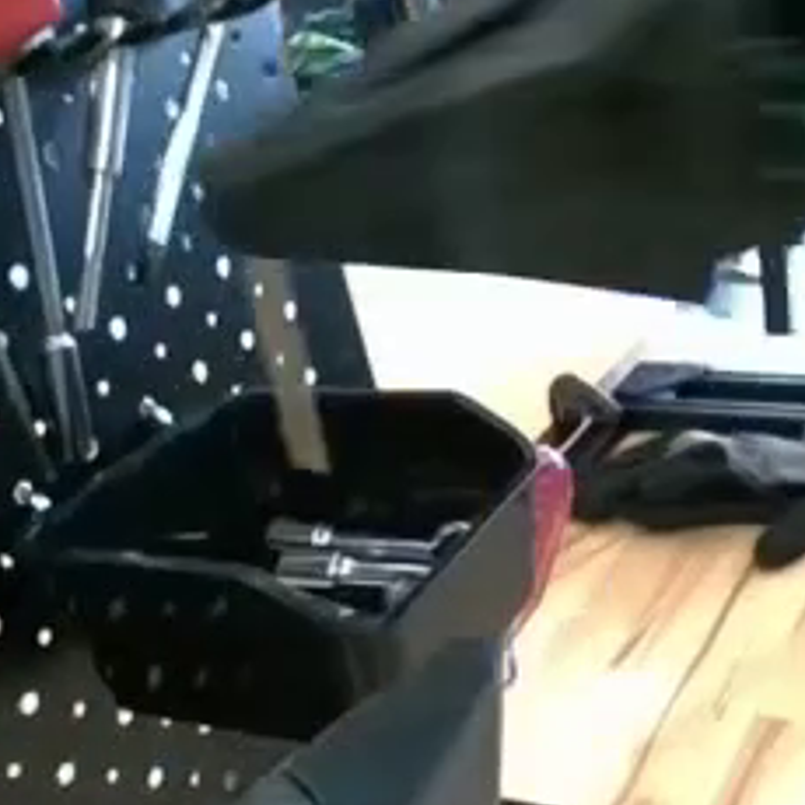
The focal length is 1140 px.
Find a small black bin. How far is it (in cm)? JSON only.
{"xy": [229, 652], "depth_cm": 26.4}
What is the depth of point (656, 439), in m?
0.806
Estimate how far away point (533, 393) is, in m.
0.972
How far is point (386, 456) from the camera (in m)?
0.340
